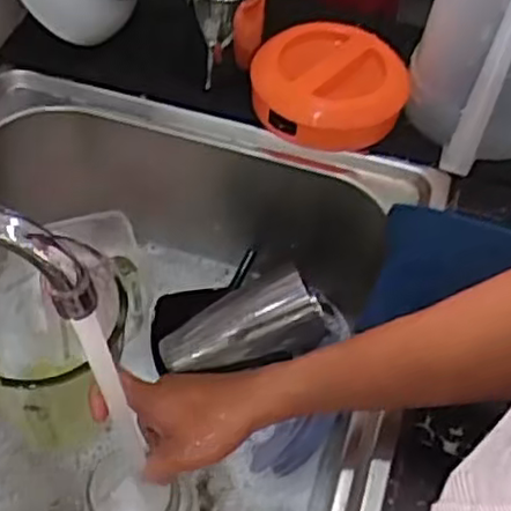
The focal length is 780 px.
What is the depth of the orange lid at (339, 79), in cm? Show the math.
Endpoints: (250, 87), (410, 87)
True size ~ 16.1 cm
Size in pixels = 410 - 250 = 160 px
Distance from the camera = focal length * true size / size in pixels = 780 * 16.1 / 160 = 78.5 cm
